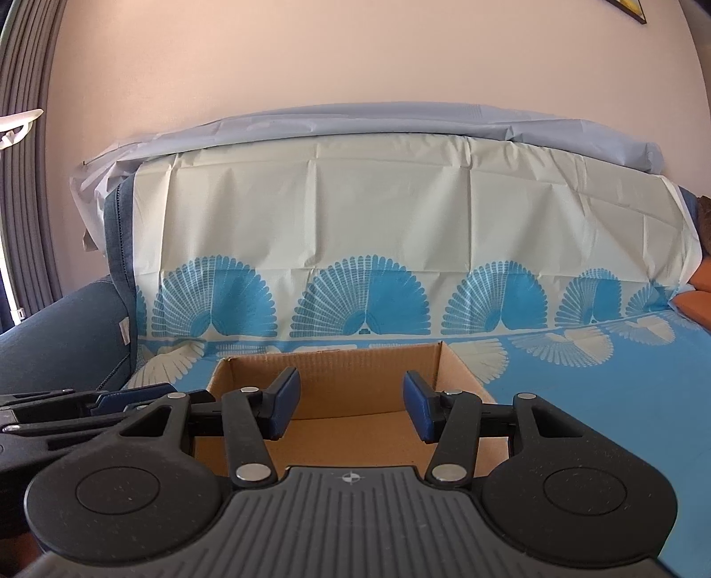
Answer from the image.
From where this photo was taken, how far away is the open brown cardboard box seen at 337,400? 413 millimetres.
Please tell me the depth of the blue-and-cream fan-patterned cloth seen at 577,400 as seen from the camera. 439 millimetres.
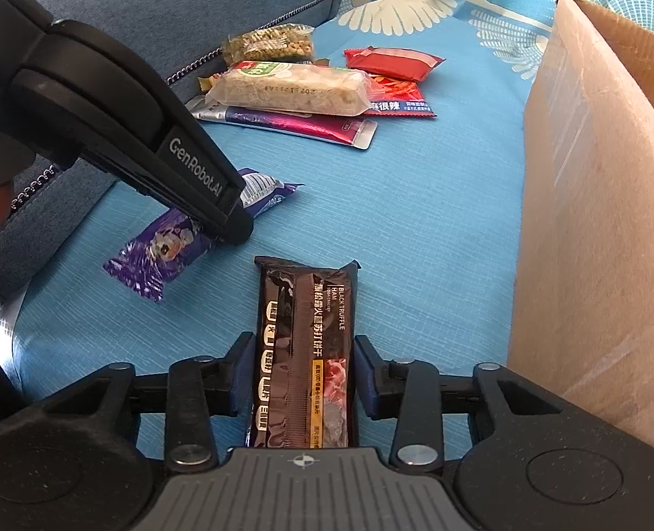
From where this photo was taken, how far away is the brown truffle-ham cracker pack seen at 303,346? 132 millimetres.
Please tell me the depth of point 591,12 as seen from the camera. 207 millimetres.
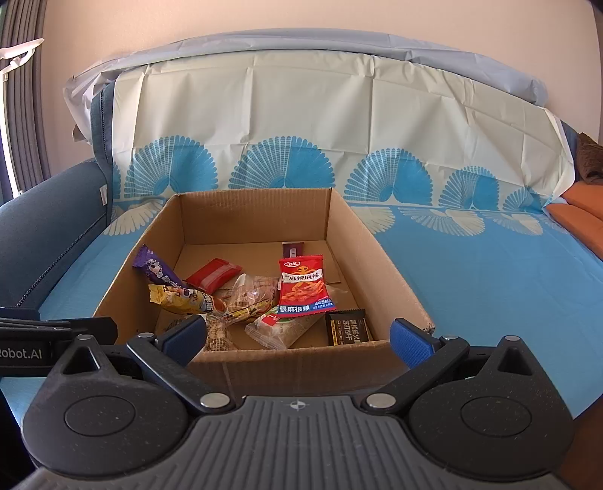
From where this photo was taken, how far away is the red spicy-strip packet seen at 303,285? 346 millimetres.
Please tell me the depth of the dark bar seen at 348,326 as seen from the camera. 306 millimetres.
